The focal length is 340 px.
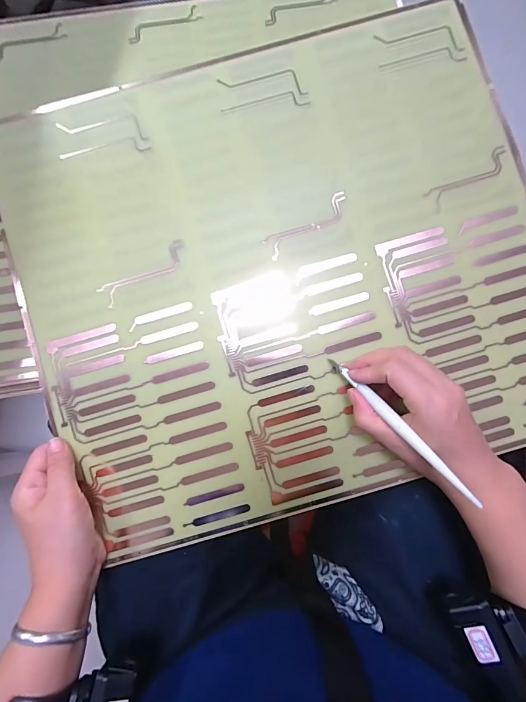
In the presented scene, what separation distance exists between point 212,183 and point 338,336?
18.6 cm

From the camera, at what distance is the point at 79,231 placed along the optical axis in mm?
313

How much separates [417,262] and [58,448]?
365mm

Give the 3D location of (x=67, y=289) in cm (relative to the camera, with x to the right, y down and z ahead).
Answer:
(-17.8, -5.6, 31.0)

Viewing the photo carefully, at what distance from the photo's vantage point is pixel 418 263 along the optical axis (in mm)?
315

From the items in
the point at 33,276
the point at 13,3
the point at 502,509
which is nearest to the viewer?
the point at 502,509

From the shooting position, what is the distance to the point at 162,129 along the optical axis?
1.059 ft

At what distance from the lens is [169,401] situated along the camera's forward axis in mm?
312

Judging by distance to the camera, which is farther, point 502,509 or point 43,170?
point 43,170

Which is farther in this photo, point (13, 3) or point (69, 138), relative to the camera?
point (13, 3)

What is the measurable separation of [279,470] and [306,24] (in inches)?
19.32

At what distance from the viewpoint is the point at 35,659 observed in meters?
0.241

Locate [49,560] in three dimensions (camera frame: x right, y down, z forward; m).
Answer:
(-0.164, 0.161, 0.262)

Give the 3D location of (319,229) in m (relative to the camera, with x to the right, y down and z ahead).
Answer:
(0.053, -0.113, 0.319)

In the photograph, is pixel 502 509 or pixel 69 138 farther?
pixel 69 138

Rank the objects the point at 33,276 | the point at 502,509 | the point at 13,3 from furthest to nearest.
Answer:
the point at 13,3 > the point at 33,276 > the point at 502,509

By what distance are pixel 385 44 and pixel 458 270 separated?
0.232m

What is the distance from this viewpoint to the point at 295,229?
1.045 ft

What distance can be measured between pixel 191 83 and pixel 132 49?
0.137 meters

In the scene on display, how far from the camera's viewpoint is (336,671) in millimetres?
264

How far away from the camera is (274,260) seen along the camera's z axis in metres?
0.319

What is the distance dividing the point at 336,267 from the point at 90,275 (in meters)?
0.226

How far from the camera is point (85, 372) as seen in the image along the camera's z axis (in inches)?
12.35
